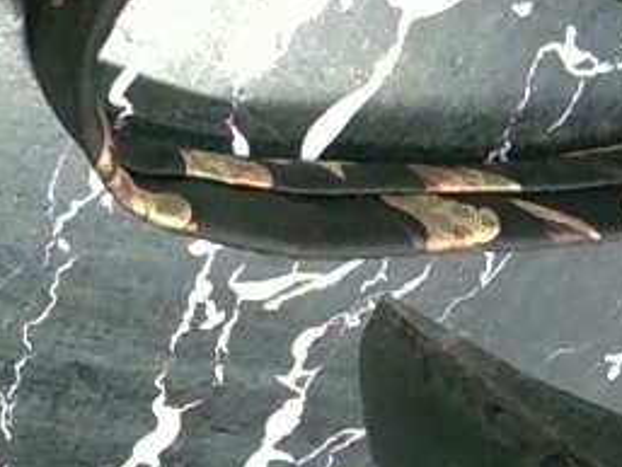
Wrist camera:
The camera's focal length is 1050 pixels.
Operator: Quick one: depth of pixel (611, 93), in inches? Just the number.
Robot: 10.0
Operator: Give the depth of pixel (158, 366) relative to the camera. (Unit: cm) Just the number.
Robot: 24.9
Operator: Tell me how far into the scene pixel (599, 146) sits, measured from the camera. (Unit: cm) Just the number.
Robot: 26.4
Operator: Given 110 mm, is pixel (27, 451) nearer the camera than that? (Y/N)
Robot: N
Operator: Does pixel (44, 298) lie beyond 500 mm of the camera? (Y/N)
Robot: N
